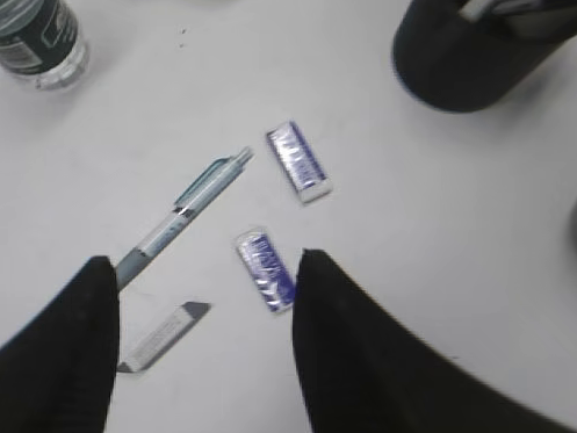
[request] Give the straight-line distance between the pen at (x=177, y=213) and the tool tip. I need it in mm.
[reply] Roughly 242 mm
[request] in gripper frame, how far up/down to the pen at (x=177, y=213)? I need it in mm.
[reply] 96 mm down
